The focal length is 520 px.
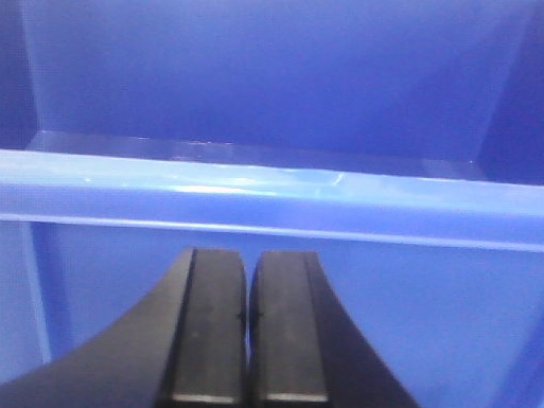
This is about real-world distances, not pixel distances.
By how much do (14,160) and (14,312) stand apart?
0.07 m

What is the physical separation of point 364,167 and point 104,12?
0.904 ft

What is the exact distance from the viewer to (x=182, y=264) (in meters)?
0.11

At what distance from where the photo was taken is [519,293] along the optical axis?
0.20 metres

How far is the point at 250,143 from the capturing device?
513 millimetres

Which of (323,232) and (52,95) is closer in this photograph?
(323,232)

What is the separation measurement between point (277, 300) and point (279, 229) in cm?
6.1

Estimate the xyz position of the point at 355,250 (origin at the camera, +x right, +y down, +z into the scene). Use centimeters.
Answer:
(2.7, 1.5, 17.6)

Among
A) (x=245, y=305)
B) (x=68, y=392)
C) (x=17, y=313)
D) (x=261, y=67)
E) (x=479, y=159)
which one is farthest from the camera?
(x=479, y=159)

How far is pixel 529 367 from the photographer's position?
22.7cm

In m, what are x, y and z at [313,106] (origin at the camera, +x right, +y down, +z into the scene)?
(0.040, -0.093, 0.498)

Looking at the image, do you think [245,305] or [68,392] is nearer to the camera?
[68,392]

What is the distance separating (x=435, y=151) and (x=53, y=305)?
42.8 cm

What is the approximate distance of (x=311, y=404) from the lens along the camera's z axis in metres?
0.07

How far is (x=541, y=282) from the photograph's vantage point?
0.20m

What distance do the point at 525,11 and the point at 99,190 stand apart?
0.44 metres

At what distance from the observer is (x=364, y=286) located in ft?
0.62

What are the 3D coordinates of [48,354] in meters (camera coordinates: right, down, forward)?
(-0.085, 0.057, 0.200)

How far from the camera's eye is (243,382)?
81mm

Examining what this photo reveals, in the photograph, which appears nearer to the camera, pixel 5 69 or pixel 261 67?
pixel 5 69

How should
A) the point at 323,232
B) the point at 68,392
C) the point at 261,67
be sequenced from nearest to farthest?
the point at 68,392 → the point at 323,232 → the point at 261,67

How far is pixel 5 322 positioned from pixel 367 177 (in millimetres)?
142

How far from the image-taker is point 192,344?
88 millimetres
